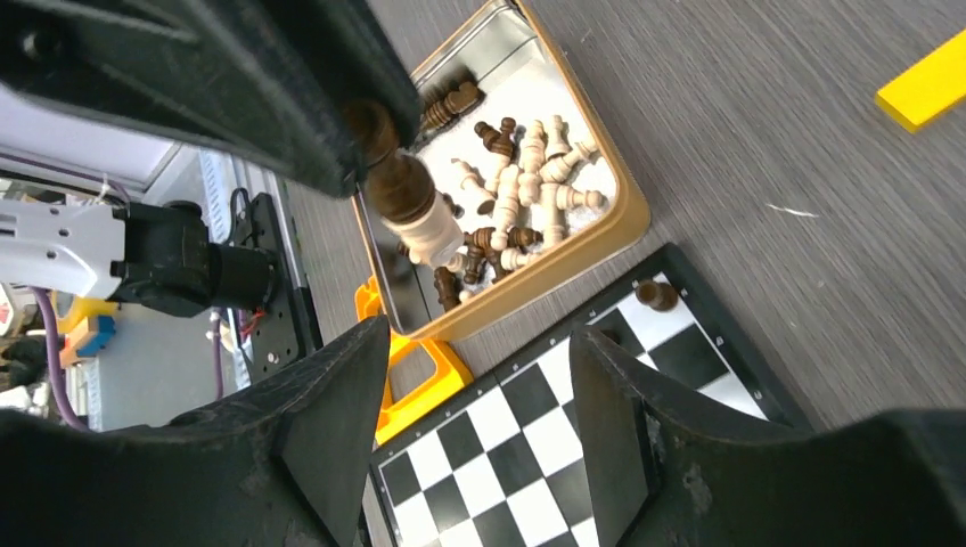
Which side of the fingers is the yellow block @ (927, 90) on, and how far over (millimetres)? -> right 210 millimetres
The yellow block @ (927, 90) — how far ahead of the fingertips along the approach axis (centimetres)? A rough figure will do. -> ~13 centimetres
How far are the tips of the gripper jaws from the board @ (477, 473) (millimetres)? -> ~215 millimetres
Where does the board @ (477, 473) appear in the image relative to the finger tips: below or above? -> below
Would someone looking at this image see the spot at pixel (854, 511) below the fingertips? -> yes
